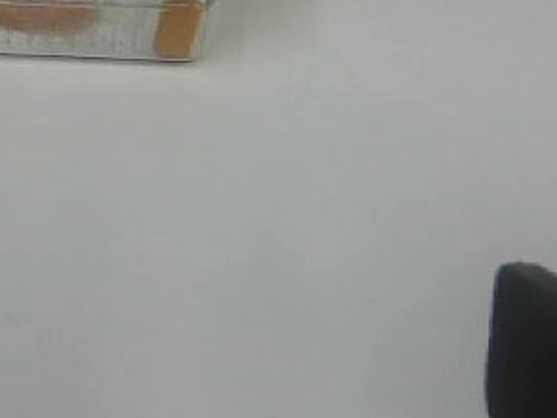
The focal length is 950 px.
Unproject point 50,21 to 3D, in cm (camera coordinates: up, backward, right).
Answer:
(8.9, -43.9, -10.8)

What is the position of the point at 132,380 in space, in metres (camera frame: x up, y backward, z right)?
(-0.066, -0.373, -0.057)

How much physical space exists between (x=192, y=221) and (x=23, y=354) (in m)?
0.09

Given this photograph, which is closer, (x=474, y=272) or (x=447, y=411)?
(x=447, y=411)

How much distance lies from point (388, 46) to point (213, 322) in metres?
0.18

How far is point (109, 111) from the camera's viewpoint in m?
0.45

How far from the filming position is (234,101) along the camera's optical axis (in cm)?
45.8

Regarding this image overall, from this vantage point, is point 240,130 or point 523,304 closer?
point 523,304

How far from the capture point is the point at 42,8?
0.43 metres

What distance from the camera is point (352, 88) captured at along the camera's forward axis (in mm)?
470

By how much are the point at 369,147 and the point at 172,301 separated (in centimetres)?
12.2

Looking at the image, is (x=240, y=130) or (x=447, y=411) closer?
(x=447, y=411)

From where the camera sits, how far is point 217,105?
0.46m

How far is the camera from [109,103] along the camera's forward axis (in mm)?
451

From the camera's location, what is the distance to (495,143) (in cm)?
45.8

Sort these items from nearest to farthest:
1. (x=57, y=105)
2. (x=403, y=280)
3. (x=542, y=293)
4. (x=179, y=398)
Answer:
(x=542, y=293), (x=179, y=398), (x=403, y=280), (x=57, y=105)

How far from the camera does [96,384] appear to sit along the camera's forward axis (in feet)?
1.21

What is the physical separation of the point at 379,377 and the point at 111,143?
0.515ft

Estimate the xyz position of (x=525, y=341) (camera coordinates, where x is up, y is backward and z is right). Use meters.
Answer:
(-0.015, -0.116, 0.028)

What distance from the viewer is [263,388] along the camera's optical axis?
377 millimetres

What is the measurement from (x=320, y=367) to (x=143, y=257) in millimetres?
85

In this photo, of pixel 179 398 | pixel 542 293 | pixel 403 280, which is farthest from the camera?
pixel 403 280

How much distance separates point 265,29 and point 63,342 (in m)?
0.20
